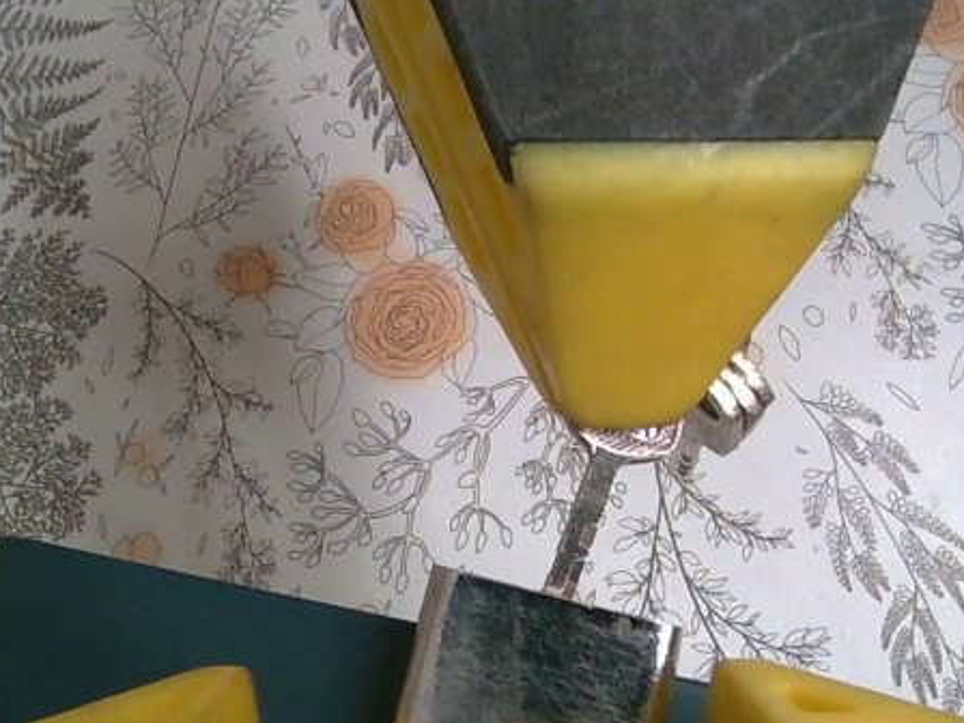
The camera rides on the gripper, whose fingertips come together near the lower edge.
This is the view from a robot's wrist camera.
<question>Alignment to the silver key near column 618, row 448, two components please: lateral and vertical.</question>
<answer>Right 0.7 inches; up 0.8 inches</answer>
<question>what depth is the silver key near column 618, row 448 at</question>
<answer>4.0 inches</answer>
